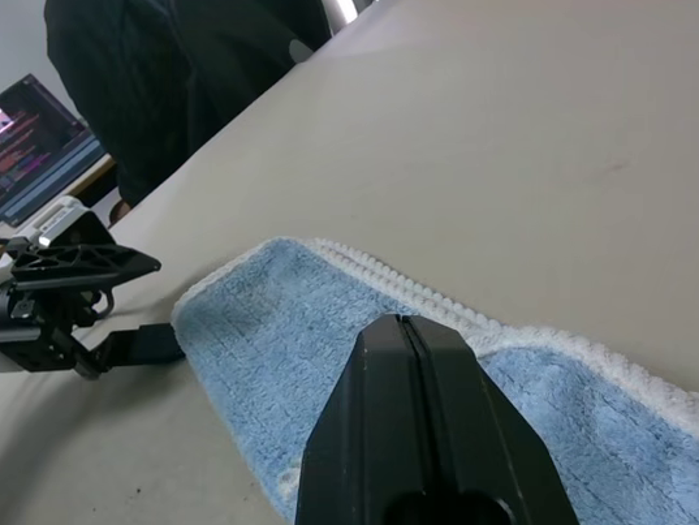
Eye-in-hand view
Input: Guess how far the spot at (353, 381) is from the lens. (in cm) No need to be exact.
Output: 7 cm.
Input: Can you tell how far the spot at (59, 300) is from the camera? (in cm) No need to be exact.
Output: 31 cm.
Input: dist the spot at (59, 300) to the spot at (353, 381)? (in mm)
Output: 292 mm.
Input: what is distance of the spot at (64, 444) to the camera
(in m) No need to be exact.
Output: 0.32 m.
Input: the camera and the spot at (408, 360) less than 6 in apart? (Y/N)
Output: Y.
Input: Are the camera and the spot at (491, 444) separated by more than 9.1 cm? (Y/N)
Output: N.
